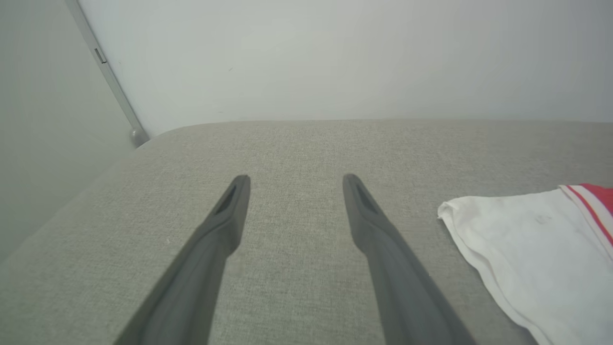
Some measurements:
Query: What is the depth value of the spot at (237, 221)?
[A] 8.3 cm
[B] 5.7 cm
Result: A
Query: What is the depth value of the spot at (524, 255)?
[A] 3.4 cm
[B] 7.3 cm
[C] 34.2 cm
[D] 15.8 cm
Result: D
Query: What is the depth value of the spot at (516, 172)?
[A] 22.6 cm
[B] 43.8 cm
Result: A
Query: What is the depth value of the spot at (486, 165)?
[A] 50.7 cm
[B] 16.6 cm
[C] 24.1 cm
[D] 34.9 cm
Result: C
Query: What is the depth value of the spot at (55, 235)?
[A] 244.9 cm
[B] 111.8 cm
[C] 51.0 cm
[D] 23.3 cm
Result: D
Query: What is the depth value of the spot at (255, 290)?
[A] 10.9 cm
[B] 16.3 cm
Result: B
